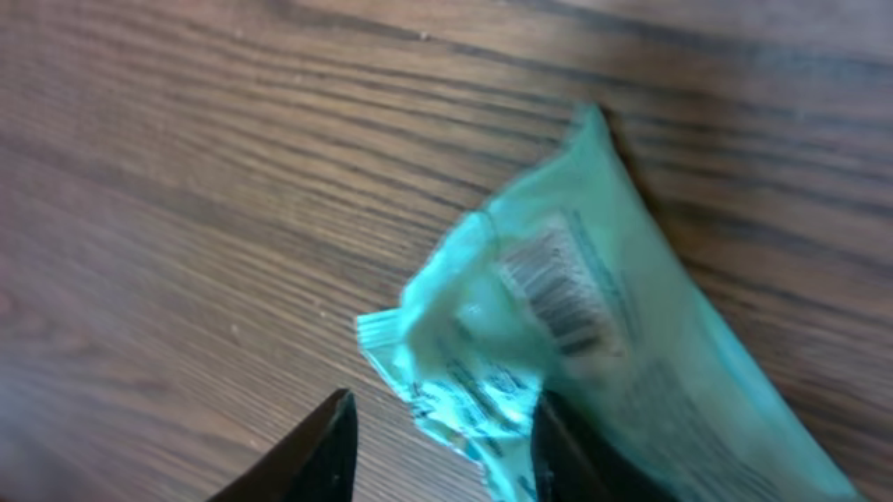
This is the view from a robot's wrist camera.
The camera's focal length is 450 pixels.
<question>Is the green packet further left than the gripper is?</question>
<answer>No.</answer>
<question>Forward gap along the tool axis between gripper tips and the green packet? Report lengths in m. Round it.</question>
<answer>0.01 meters.</answer>
